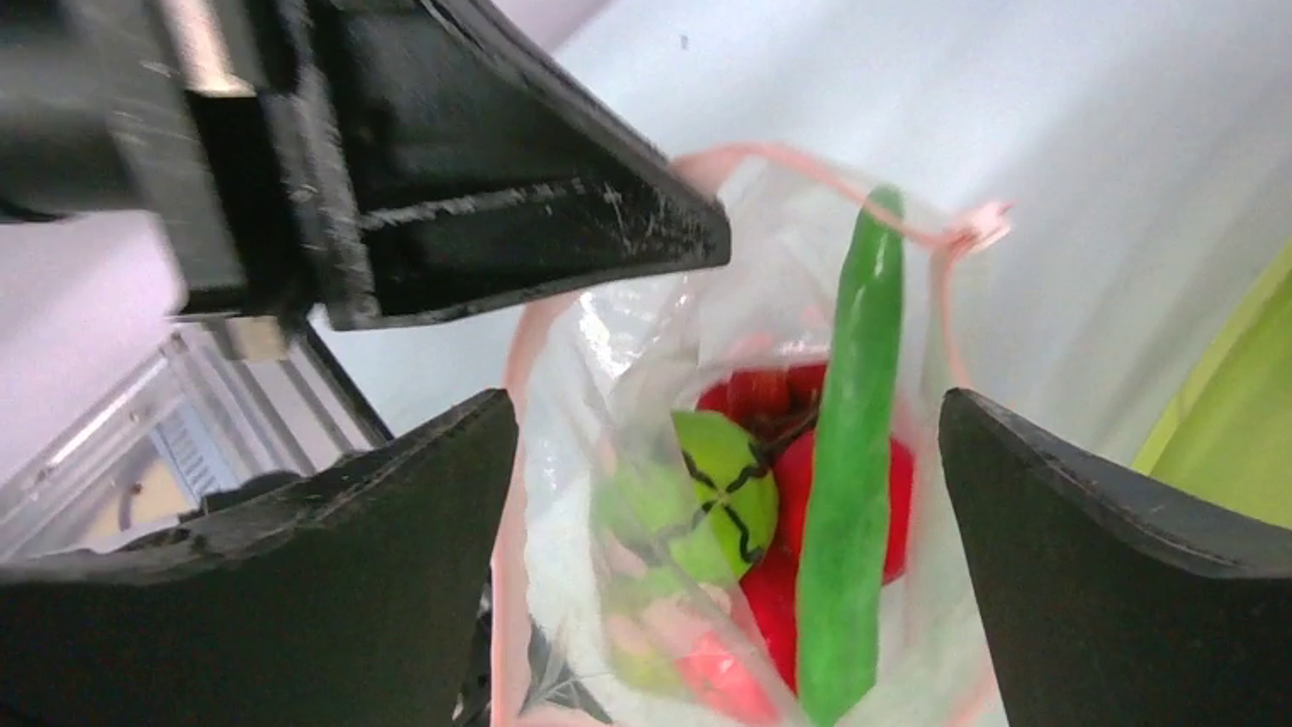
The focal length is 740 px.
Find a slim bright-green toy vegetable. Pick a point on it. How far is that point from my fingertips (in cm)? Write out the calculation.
Where the fingertips would meet: pixel (727, 405), depth ≈ 14.9 cm
Slim bright-green toy vegetable: pixel (847, 517), depth ≈ 23.9 cm
Ahead = object depth - fingertip depth = 23.9 - 14.9 = 9.0 cm
Right of the fingertips ≈ 3.9 cm
Down from the fingertips ≈ 4.7 cm
Distance = √(ahead² + right² + down²) = √(9.0² + 3.9² + 4.7²) = 10.9 cm
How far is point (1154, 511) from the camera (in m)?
0.085
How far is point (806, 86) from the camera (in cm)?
56.2
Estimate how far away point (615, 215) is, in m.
0.163
